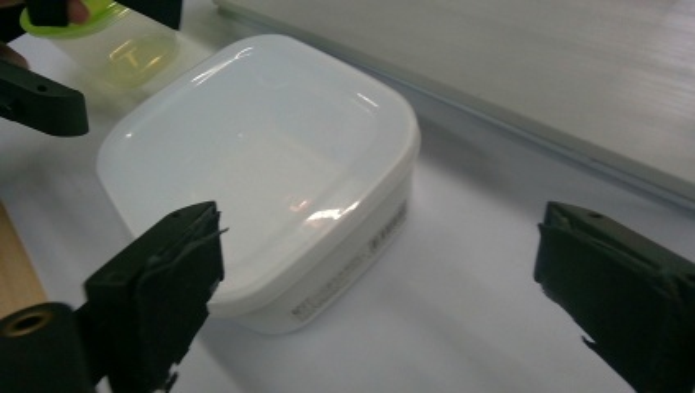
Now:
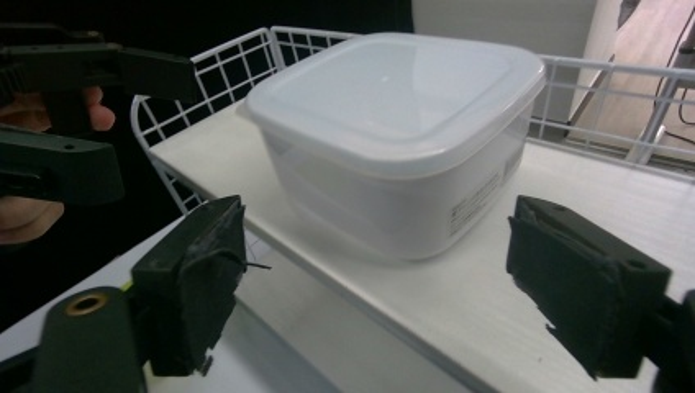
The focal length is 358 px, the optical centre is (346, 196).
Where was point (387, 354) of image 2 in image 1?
[415, 18]
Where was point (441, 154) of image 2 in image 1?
moved
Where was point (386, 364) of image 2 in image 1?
[413, 26]
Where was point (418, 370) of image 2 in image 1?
[456, 25]
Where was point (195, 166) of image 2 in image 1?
out of view
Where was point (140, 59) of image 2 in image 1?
moved
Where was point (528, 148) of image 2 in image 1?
moved
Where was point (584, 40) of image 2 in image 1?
out of view
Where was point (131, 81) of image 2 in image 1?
moved
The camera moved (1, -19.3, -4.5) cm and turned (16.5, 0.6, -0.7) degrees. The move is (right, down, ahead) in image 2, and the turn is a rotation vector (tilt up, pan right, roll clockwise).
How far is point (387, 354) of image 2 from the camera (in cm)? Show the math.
In image 1: (415, 18)
Lens distortion: small
With the camera's turn undone = (415, 18) rotated by (-16.5, -0.6, 0.7) degrees = (406, 134)
Parallax in y = 134 - 354 = -220 px
Pixels from centre = 134 - 196 = -62 px
Depth = (focal length · move down - pixels from centre · move ahead) / parallax = (358 · (-19.3) - (-62) · (-4.5)) / (-220) = (-6909.4 - 279) / (-220) = -7188.4 / (-220) = 32.7 cm
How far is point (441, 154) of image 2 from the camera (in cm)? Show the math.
In image 1: it moved, so can't triangulate
Depth ≈ 12.3 cm
